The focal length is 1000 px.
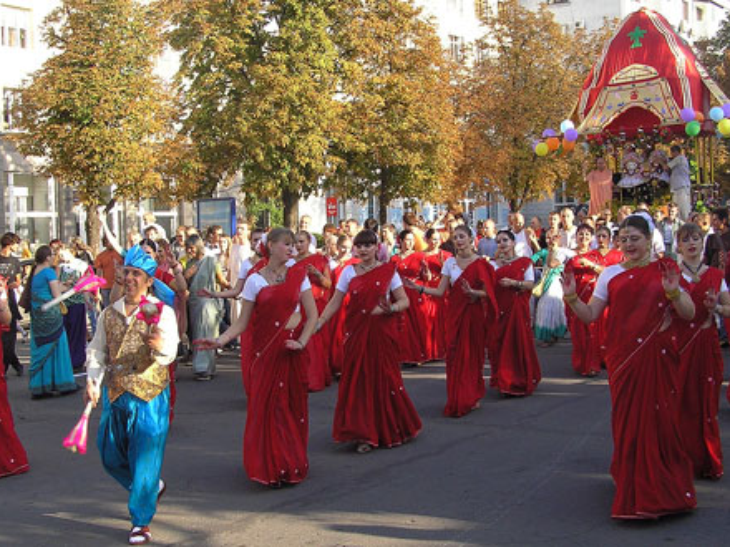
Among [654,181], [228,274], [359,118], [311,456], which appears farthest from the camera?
[359,118]

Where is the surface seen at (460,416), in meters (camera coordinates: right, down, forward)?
(0.94, 1.41, 9.81)

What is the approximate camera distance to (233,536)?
6.26m

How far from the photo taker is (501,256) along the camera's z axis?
1096 cm

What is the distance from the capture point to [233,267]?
15851mm

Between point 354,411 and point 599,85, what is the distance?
1620 cm

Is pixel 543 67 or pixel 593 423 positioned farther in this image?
pixel 543 67

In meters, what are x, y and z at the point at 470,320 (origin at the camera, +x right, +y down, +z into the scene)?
(1.08, 0.49, 10.23)

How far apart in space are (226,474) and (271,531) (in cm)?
162

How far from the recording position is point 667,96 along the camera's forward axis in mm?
21589

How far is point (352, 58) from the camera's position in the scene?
2748 centimetres

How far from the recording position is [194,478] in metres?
7.79

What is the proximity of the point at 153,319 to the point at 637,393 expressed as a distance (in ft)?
9.95

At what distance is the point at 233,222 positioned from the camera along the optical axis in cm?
2343

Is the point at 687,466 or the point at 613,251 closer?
the point at 687,466

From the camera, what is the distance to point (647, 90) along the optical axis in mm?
21867

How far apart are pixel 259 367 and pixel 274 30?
20.0m

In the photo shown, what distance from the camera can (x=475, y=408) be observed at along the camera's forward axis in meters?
10.1

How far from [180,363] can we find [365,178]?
580 inches

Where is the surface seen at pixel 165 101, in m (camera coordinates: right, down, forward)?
(-5.70, -4.90, 28.74)

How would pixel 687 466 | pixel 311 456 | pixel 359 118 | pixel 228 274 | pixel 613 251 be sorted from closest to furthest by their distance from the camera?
1. pixel 687 466
2. pixel 311 456
3. pixel 613 251
4. pixel 228 274
5. pixel 359 118

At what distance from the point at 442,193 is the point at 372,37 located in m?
5.43
